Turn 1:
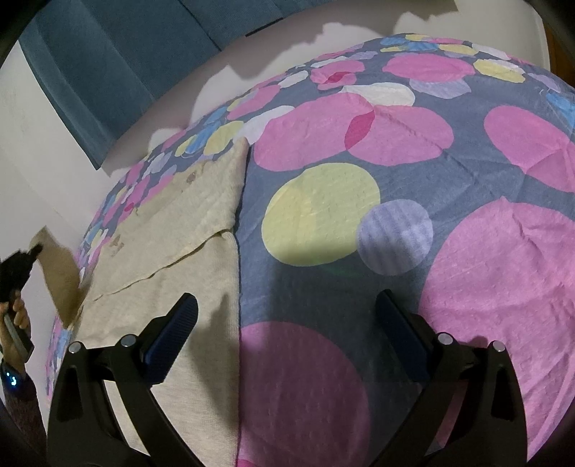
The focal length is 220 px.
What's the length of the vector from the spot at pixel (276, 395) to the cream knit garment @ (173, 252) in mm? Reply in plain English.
It's about 181 millimeters.

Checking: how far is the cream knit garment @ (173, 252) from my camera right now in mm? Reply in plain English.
Roughly 214 millimeters.

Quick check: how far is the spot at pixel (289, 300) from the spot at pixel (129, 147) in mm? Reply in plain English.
Approximately 895 millimeters.

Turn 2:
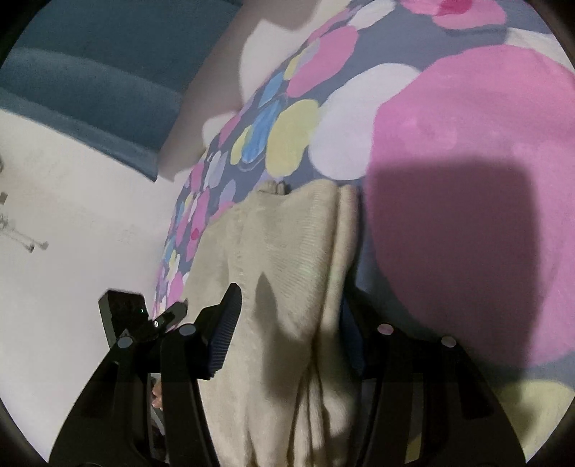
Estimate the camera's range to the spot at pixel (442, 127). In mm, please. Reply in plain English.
About 82 millimeters from the camera.

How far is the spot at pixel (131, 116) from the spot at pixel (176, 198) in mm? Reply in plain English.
About 504 millimeters, straight-line.

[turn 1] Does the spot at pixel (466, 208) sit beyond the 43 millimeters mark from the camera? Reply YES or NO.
YES

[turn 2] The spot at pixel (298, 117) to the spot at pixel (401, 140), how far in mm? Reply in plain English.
They're about 148 millimeters apart.

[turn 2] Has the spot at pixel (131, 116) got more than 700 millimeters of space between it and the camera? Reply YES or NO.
NO

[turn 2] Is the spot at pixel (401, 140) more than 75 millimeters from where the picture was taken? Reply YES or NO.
YES

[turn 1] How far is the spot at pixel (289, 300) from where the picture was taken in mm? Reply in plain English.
Depth: 125 millimeters.

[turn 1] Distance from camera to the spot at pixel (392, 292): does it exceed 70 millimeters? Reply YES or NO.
YES

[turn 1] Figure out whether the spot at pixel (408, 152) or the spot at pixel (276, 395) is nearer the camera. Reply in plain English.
The spot at pixel (276, 395) is closer.

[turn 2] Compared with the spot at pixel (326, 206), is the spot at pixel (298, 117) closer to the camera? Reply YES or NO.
NO

